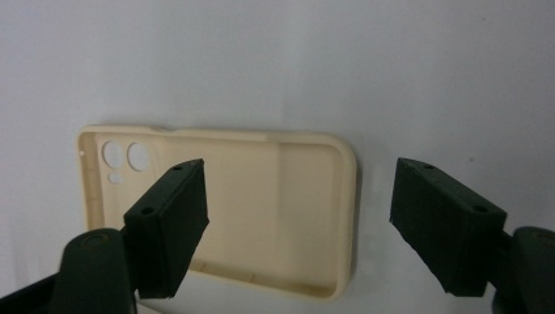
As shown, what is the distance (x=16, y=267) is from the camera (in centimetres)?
25.2

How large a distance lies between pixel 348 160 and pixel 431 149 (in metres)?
0.036

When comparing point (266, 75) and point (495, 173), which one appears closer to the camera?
point (495, 173)

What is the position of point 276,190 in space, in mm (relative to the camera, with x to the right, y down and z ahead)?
(0, 18, 153)

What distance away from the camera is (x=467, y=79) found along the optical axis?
11.6 centimetres

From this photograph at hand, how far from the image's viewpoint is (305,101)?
0.141 meters

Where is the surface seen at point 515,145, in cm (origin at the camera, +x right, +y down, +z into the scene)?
(9.6, -0.5, 11.4)

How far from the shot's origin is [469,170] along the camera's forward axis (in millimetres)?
120

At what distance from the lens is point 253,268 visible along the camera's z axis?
0.538 feet

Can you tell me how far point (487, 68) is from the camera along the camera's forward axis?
0.113m

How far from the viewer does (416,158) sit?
127 mm

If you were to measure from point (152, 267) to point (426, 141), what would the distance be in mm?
116

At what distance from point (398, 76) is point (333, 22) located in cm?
3.9

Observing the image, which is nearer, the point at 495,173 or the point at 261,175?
the point at 495,173

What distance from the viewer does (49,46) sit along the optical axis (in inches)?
7.83

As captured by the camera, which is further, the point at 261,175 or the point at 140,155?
the point at 140,155

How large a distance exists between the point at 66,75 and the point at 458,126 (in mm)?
241

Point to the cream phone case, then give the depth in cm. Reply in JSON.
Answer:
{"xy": [262, 209], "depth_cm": 15.7}
